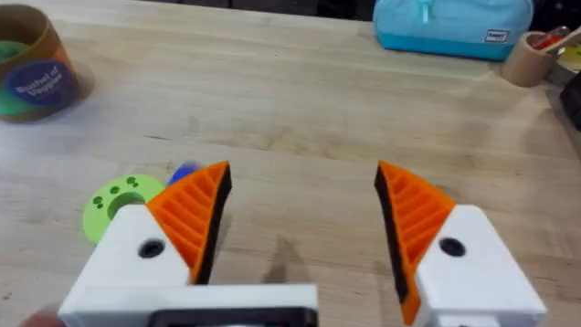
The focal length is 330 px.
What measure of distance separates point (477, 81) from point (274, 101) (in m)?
0.224

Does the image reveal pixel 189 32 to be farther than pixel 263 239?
Yes

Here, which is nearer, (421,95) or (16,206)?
(16,206)

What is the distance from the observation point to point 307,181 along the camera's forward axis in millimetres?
303

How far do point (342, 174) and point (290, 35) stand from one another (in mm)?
190

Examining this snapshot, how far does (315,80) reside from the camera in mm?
360

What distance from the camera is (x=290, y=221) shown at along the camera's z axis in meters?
0.281

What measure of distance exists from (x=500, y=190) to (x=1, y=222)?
0.425m

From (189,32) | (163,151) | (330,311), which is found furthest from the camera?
(189,32)

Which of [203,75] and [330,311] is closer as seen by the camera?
[330,311]

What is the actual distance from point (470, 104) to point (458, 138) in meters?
0.047

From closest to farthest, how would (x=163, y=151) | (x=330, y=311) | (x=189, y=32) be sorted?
(x=330, y=311), (x=163, y=151), (x=189, y=32)

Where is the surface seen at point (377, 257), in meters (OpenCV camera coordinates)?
(0.069, 0.074, 0.265)

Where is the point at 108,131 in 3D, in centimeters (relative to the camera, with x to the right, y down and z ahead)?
(-17.5, -3.0, 32.3)

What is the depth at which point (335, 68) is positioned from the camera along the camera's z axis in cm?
36.9

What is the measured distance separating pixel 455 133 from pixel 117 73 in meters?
0.357

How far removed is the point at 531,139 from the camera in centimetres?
33.5

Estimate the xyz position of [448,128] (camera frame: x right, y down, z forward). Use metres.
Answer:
(0.159, -0.036, 0.336)

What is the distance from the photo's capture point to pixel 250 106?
343 millimetres

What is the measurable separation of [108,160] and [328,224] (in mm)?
207

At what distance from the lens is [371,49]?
387 millimetres

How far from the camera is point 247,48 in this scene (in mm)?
380

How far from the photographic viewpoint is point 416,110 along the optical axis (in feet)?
1.131
